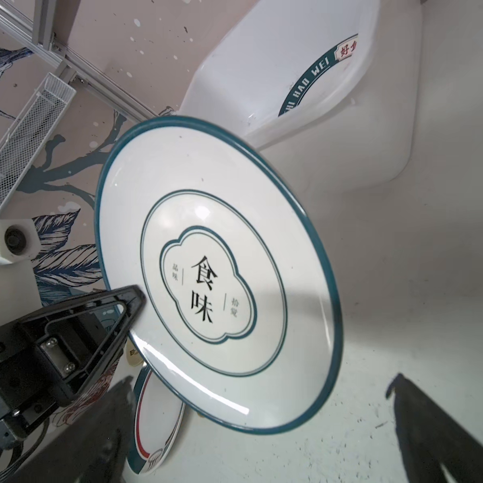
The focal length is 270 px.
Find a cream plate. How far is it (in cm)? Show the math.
Position in the image: (207, 234)
Opposite edges: (147, 121), (291, 428)
Size in pixels = √((291 − 147)² + (428 − 121)²) = 339 px
Physical size ≈ 16.8 cm
Distance = focal length × physical size ÷ size in pixels = 270 × 16.8 ÷ 339 = 13.4 cm
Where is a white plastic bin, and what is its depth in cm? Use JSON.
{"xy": [280, 86], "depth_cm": 54.3}
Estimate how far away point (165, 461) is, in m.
0.379
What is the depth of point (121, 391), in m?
0.087
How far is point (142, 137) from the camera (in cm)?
14.1
